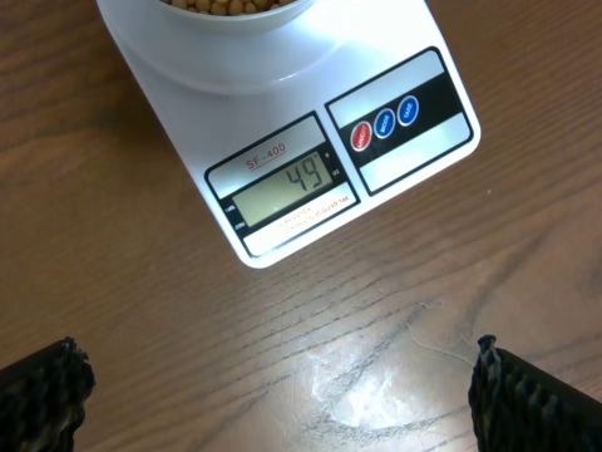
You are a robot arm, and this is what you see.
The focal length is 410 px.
Find the distance between the surface at (x=508, y=422) and the surface at (x=139, y=24). -> ~20.0 cm
Can you tell me which is farther away, the surface at (x=306, y=192) or the surface at (x=595, y=241)? -> The surface at (x=595, y=241)
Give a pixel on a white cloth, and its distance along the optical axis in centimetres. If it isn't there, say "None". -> None
is there a bowl here -> Yes
